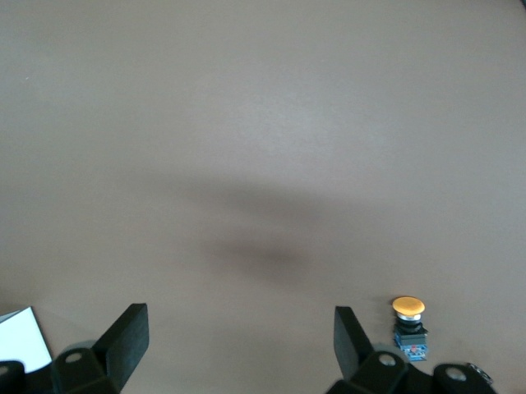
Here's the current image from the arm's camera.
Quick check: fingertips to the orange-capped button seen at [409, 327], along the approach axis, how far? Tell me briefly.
24.0 cm along the approach axis.
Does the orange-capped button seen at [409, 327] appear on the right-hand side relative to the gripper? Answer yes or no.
Yes
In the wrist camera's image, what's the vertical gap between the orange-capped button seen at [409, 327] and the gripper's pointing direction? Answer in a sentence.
That's 14.1 cm down, gripper frame.
